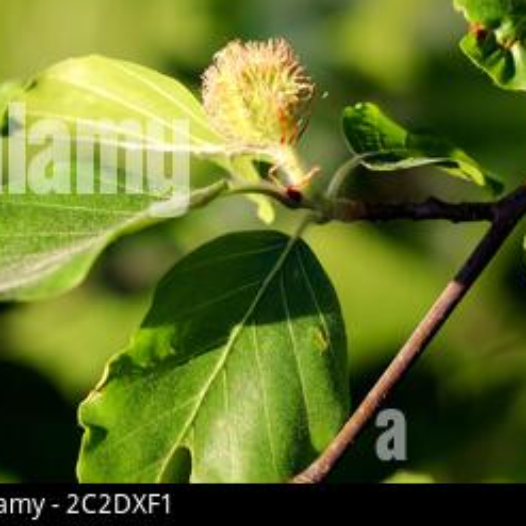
Side to side, the width of the spiky beech nut husk is about 2 cm.
The physical length of the thin branch seen at (373, 207) comes to roughly 5 cm.
The z-distance from the camera to the thin branch seen at (373, 207) is 43 cm.
Straight-line distance, the thin branch seen at (373, 207) to the sunlit leaf seen at (7, 254): 7 cm.
